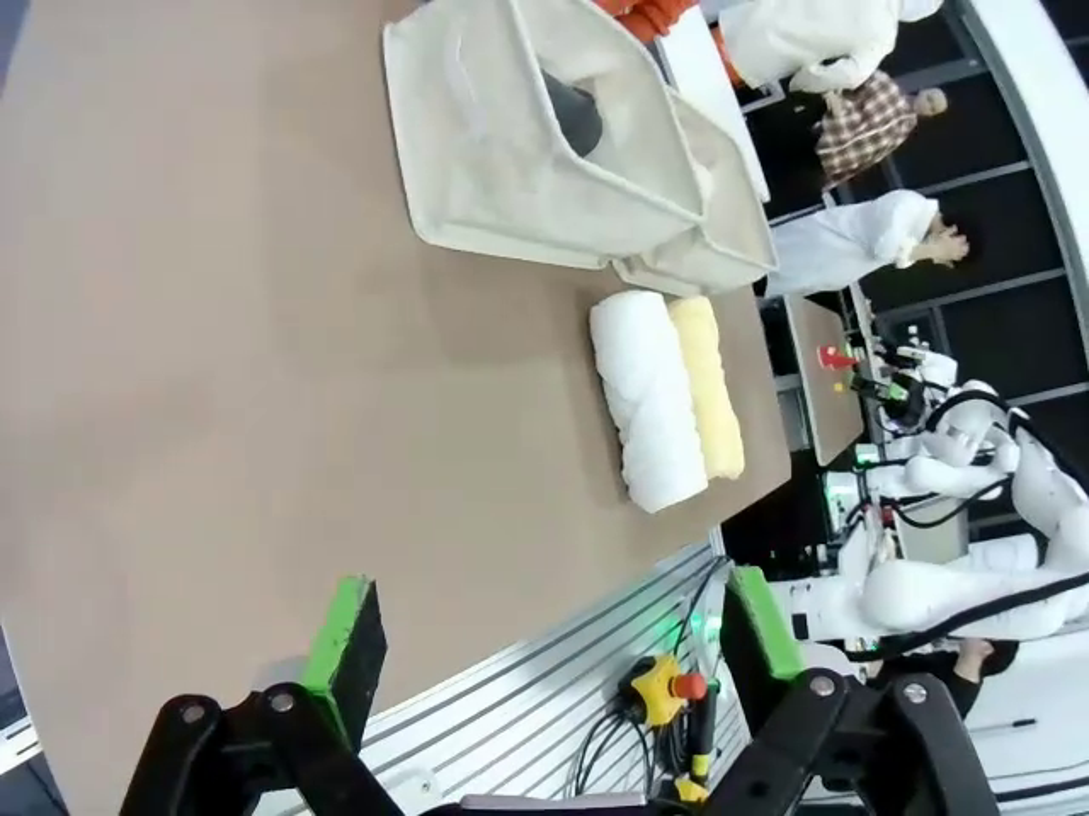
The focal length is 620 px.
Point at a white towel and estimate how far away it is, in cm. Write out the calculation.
Position in the image: (647, 400)
Edges: (624, 293), (674, 503)
Apparent span = √((674 − 624)² + (503 − 293)²) = 216 px
Physical span ≈ 20.4 cm
Distance from the camera = focal length × physical span ÷ apparent span = 620 × 20.4 ÷ 216 = 58.6 cm
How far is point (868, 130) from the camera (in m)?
2.260
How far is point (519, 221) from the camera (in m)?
0.449
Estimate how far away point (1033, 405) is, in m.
3.125
